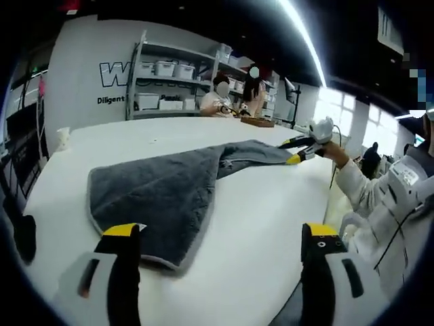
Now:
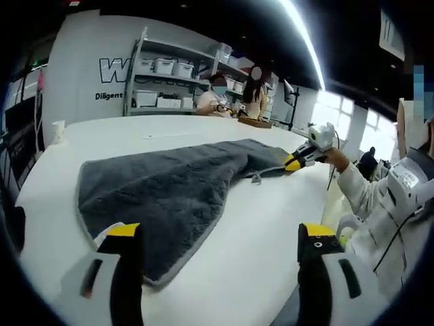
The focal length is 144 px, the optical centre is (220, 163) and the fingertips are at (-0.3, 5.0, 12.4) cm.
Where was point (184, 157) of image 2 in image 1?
[189, 161]
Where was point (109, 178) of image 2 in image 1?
[119, 184]
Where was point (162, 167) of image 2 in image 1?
[168, 171]
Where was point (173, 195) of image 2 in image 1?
[180, 198]
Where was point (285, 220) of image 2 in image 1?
[285, 216]
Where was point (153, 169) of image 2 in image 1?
[160, 173]
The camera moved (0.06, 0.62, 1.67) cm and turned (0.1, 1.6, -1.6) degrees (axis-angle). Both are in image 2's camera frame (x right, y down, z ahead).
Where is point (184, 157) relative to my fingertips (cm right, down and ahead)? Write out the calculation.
Same point in image 1: (189, 161)
Lens distortion: small
Without the rotation = (189, 161) rotated by (-0.1, -1.6, 1.6) degrees = (185, 160)
Disparity in y = 160 - 157 = 3 px, too small to triangulate
Depth ~ 36.4 cm
Right of the camera ~ -9.2 cm
Down from the camera ~ -1.4 cm
Offset = (right, down, depth) - fingertips = (-9.2, -1.4, 36.4) - (-0.3, 5.0, 12.4) = (-8.9, -6.4, 24.0) cm
Between the fingers? no
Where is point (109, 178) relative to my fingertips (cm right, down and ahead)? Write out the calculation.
Same point in image 1: (119, 184)
Lens distortion: too large to triangulate
Depth ~ 21.2 cm
Right of the camera ~ -21.0 cm
Down from the camera ~ 3.0 cm
Offset = (right, down, depth) - fingertips = (-21.0, 3.0, 21.2) - (-0.3, 5.0, 12.4) = (-20.7, -2.0, 8.8) cm
Between the fingers? no
